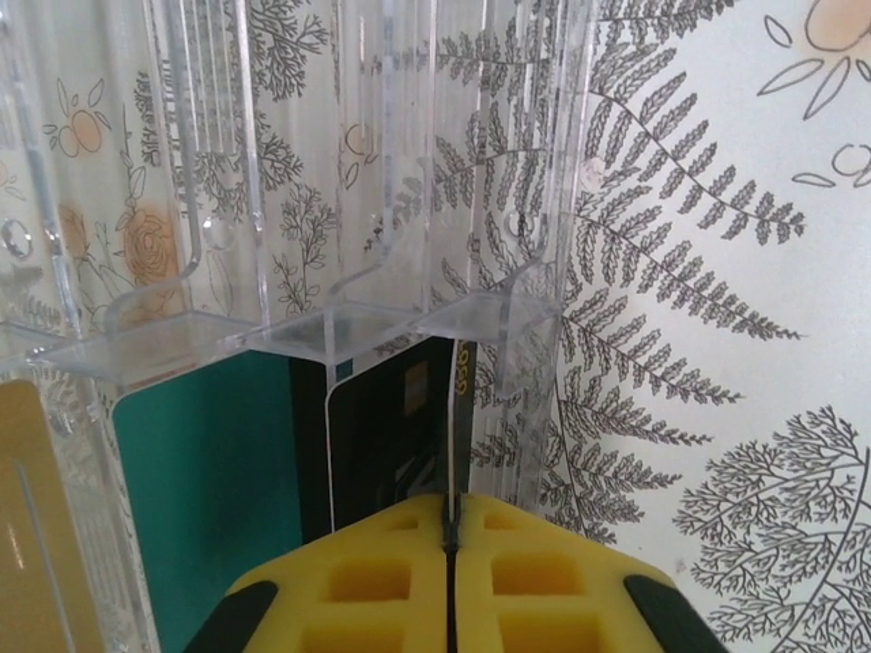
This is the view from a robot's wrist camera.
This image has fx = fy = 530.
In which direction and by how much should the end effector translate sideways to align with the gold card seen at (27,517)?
Left by 84 millimeters.
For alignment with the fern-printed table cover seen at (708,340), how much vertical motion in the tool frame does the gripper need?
Up by 18 millimeters.
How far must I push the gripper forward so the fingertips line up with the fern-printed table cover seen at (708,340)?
Approx. 35 millimeters.
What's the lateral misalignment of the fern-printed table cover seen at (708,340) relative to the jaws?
Right by 58 millimeters.
